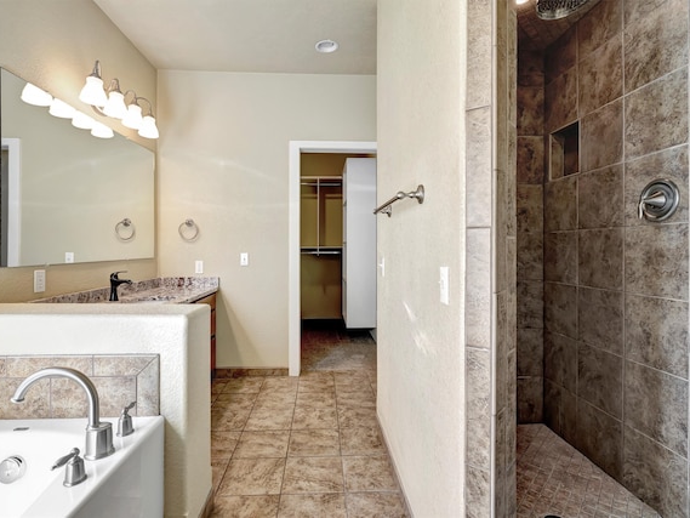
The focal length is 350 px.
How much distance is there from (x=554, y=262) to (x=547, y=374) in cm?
69

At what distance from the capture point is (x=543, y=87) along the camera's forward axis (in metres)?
2.27

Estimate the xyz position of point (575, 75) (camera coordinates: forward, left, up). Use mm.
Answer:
(2014, -1276, 1017)

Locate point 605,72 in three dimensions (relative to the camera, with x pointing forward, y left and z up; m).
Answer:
(1.82, -1.30, 0.93)

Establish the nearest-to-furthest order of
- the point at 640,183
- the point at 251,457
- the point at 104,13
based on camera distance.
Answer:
1. the point at 640,183
2. the point at 251,457
3. the point at 104,13

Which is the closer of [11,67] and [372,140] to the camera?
[11,67]

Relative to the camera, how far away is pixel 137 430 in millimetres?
1178

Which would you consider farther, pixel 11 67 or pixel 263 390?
pixel 263 390

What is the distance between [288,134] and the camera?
3.21 meters

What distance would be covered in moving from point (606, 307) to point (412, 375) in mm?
1105

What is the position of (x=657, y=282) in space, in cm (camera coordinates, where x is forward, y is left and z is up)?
(155, -132, -10)

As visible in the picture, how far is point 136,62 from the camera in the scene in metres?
2.79

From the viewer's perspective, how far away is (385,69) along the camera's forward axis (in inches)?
81.3

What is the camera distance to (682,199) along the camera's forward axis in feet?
4.71

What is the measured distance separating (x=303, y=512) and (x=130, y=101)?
2.99m

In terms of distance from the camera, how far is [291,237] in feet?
10.5

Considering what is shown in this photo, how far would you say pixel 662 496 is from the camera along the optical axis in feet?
4.89

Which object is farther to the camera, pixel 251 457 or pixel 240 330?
pixel 240 330

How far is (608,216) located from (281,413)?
2.31 m

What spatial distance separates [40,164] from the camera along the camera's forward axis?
6.10 ft

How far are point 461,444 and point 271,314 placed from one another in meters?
2.49

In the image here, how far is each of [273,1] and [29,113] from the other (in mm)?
1559

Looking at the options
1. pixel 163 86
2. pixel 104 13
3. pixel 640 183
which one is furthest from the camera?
pixel 163 86
